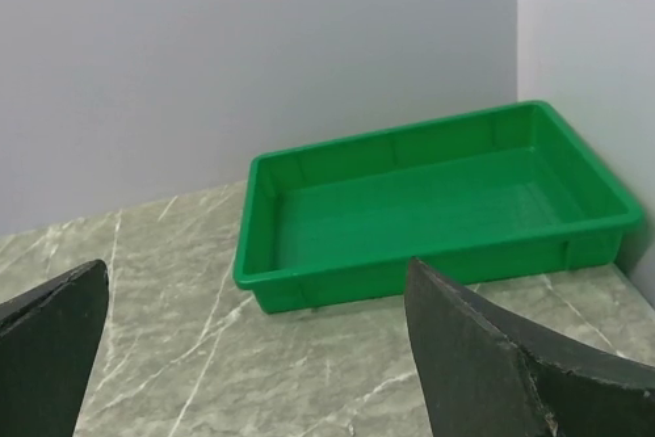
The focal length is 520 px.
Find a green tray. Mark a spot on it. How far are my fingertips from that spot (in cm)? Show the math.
Where the fingertips would meet: at (253, 275), depth ≈ 14.9 cm
Green tray: at (432, 206), depth ≈ 61.0 cm
Forward = object depth - fingertip depth = 61.0 - 14.9 = 46.1 cm
Right of the fingertips ≈ 19.5 cm
Down from the fingertips ≈ -2.4 cm
Straight-line distance = √(forward² + right² + down²) = √(46.1² + 19.5² + (-2.4)²) = 50.1 cm
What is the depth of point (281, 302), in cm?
52.7
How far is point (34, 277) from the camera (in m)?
0.719
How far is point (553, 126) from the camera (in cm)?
57.7
